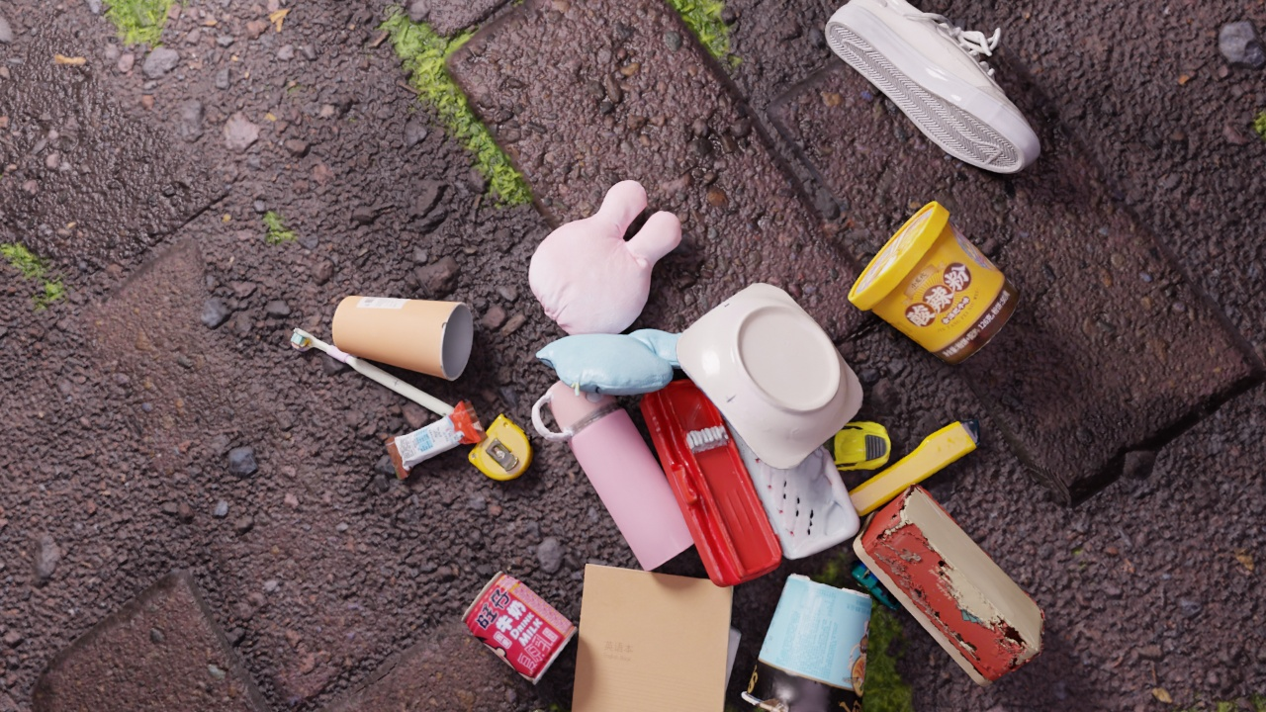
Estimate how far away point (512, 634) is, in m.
0.835
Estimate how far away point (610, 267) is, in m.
0.876
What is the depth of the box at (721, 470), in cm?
86.0
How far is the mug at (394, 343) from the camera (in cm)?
90.7
